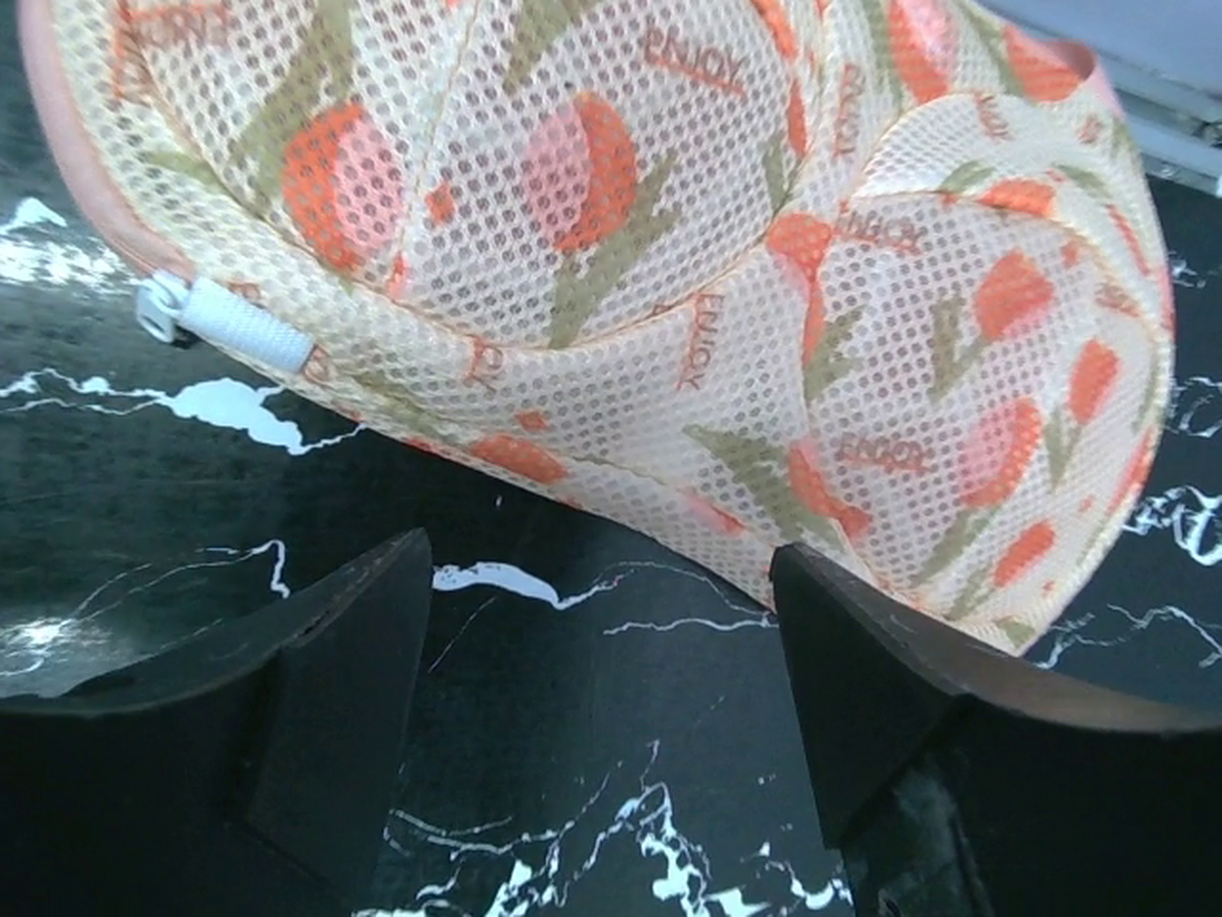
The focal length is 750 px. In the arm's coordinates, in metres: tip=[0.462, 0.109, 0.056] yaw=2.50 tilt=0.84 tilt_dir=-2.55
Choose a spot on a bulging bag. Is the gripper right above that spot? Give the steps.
Bulging bag: at (745, 277)
Spot straight below the gripper: (545, 526)
Error right in the picture ≈ 0.035 m
Error up in the picture ≈ 0.060 m
Picture right, in the arm's axes = (cos(yaw), sin(yaw)) = (cos(2.50), sin(2.50)) = (-0.801, 0.598)
Picture up, in the arm's axes = (-sin(yaw), cos(yaw)) = (-0.598, -0.801)
Move = error right × picture right + error up × picture up = 0.035 × (-0.801, 0.598) + 0.060 × (-0.598, -0.801) = (-0.064, -0.027) m
New position = tip + move = (0.462, 0.109) + (-0.064, -0.027) = (0.398, 0.082) m
Length of the move = √((-0.064)² + (-0.027)²) = 0.069 m
Lined up (within 0.02 m)? 0.069 ≥ 0.02, so no
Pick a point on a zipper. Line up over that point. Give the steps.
Zipper: at (176, 310)
Spot straight below the gripper: (545, 526)
Error right in the picture ≈ -0.077 m
Error up in the picture ≈ 0.048 m
Picture right, in the arm's axes = (cos(yaw), sin(yaw)) = (cos(2.50), sin(2.50)) = (-0.801, 0.598)
Picture up, in the arm's axes = (-sin(yaw), cos(yaw)) = (-0.598, -0.801)
Move = error right × picture right + error up × picture up = -0.077 × (-0.801, 0.598) + 0.048 × (-0.598, -0.801) = (0.033, -0.084) m
New position = tip + move = (0.462, 0.109) + (0.033, -0.084) = (0.495, 0.025) m
Length of the move = √(0.033² + (-0.084)²) = 0.090 m
Lined up to begin with (within 0.02 m)? 0.090 ≥ 0.02, so no
